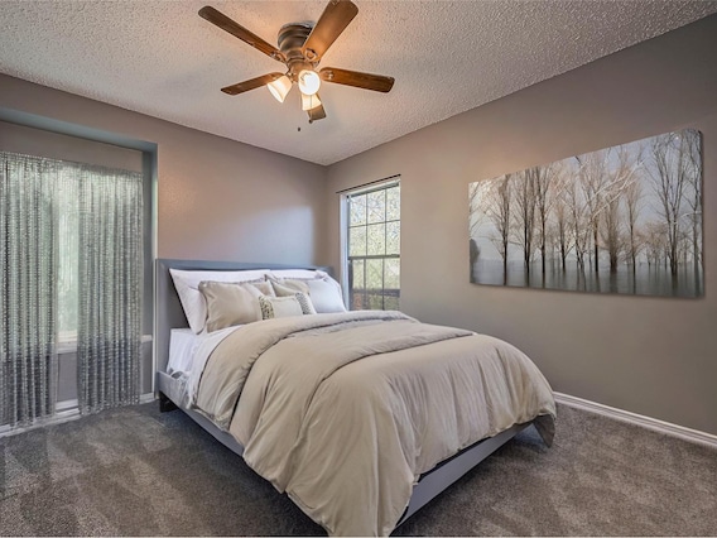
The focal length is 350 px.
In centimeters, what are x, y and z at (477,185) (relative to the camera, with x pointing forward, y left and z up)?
(315, -104, 74)

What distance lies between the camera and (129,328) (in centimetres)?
293

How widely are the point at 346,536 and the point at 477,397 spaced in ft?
3.07

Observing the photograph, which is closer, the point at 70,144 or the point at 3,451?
the point at 3,451

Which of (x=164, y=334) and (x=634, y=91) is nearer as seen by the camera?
(x=634, y=91)

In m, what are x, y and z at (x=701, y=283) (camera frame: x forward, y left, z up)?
(2.19, -2.03, -0.09)

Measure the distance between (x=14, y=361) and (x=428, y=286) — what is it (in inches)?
134

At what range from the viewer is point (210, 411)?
1.96m

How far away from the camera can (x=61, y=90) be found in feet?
8.37

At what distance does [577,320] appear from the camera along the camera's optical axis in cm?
265

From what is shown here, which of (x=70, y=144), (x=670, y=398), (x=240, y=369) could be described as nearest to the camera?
(x=240, y=369)

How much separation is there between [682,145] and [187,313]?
3648mm

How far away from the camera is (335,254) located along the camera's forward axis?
4.45 meters

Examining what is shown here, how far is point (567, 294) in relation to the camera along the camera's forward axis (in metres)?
2.70

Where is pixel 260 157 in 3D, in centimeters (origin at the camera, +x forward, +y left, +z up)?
(385, 110, 125)

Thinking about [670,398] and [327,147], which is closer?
[670,398]

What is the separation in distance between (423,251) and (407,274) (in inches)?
12.3

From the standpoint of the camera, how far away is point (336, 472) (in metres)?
1.29

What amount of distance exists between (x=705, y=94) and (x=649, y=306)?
130 centimetres

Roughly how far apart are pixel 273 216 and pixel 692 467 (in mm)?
3781

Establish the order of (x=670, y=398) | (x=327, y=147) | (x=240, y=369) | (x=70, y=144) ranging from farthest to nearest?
(x=327, y=147)
(x=70, y=144)
(x=670, y=398)
(x=240, y=369)

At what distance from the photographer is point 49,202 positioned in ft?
8.44

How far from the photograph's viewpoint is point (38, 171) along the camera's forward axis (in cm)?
255
